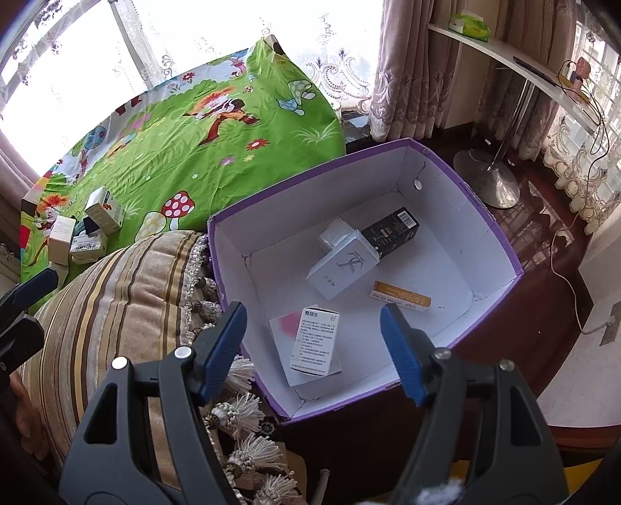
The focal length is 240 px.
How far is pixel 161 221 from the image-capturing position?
0.292 metres

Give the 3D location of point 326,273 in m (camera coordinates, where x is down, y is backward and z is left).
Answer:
(0.039, -0.290, -0.014)

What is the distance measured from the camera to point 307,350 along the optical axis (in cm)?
22.3

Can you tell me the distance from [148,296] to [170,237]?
9.9 cm

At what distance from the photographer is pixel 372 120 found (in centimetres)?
103.7

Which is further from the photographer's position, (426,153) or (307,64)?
(307,64)

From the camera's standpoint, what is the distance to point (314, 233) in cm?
37.0

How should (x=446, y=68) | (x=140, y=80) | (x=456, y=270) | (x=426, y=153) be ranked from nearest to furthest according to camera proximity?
(x=426, y=153) < (x=456, y=270) < (x=140, y=80) < (x=446, y=68)

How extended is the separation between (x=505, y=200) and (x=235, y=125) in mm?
1258

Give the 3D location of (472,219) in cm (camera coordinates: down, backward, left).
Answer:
(-2.8, -25.8, -20.3)

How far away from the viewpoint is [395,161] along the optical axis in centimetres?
33.1

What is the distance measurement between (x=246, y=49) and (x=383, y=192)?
66.1 cm

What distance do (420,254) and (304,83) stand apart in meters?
0.344

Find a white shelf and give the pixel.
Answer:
(483,46)

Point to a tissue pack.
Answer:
[469, 23]

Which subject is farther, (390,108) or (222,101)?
(390,108)

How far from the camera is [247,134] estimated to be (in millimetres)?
361

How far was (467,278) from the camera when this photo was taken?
299 millimetres

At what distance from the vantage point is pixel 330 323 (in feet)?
0.771
